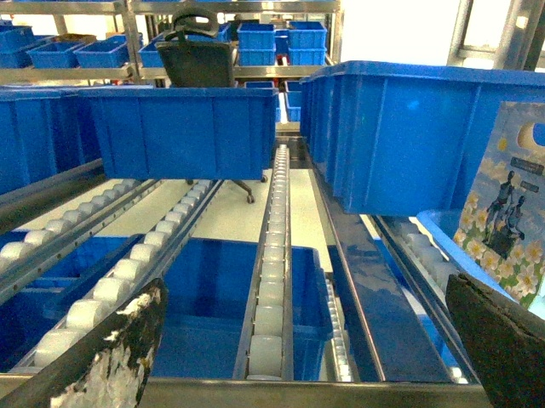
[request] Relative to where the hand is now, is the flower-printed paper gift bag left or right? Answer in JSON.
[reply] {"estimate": "right"}
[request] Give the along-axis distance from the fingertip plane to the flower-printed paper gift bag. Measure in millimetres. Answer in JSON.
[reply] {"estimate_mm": 163}
